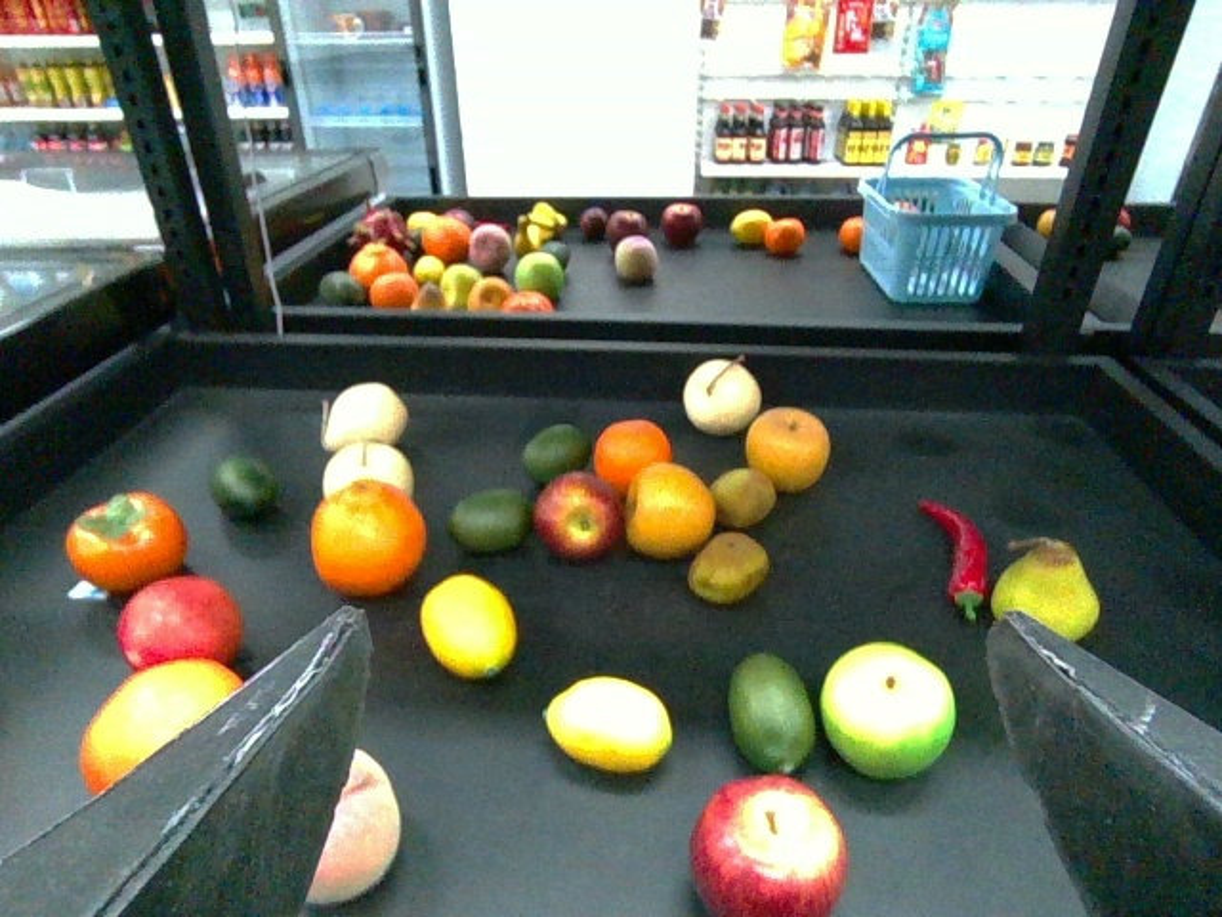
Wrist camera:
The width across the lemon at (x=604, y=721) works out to 3.3 inches.
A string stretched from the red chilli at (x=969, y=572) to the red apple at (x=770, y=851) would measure 13.6 inches.
